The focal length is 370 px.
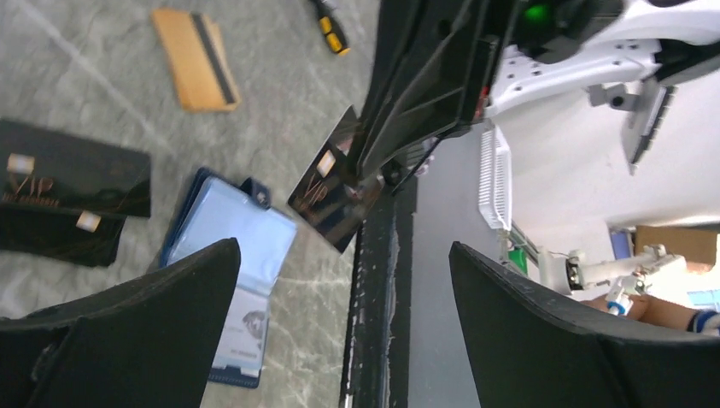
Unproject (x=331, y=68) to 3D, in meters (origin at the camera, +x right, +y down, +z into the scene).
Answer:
(-0.037, -0.179, 0.490)

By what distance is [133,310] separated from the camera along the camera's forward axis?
0.080 metres

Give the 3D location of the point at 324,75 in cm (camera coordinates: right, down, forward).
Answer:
(-4.5, -16.5, 47.6)

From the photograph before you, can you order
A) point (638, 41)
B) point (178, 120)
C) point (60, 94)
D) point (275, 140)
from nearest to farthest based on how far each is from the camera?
point (60, 94)
point (178, 120)
point (275, 140)
point (638, 41)

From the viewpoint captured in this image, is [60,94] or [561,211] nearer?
[60,94]

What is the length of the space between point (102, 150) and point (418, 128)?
217mm

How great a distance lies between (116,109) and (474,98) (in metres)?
0.252

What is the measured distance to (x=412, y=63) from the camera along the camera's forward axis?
18.5cm

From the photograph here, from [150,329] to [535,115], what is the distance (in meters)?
1.411

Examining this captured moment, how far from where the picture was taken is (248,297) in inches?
12.18

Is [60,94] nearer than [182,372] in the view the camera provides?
No

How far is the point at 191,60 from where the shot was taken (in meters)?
0.320

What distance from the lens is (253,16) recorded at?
1.299 feet

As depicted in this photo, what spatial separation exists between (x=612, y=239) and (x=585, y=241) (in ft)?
0.472

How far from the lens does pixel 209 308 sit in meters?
0.120

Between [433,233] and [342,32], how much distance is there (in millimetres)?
343

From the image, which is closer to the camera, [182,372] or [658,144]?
[182,372]

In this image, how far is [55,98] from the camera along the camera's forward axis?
0.787 feet

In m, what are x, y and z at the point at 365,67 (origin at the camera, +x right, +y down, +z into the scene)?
(0.009, -0.208, 0.560)

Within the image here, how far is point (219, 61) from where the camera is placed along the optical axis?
34.3 cm

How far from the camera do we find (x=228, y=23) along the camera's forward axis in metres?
0.367

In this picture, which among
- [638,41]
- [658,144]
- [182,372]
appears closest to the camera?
[182,372]

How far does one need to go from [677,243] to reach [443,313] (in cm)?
213.3
